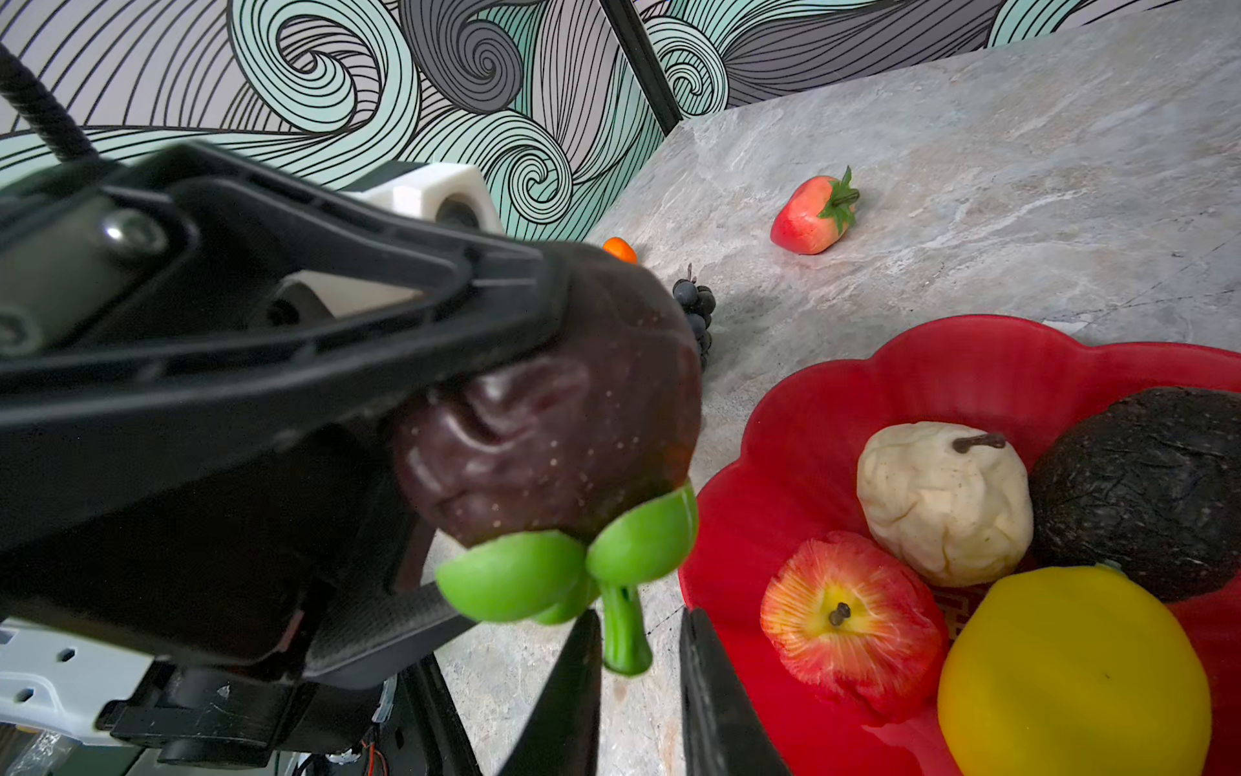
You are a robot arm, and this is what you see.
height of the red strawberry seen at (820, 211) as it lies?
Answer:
It's 1.9 inches tall.
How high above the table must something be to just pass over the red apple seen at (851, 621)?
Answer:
Its top is 2.8 inches up.
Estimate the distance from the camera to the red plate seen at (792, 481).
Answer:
The camera is 10.3 inches from the red plate seen at (792, 481).
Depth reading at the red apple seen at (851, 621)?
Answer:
Depth: 6.8 inches.
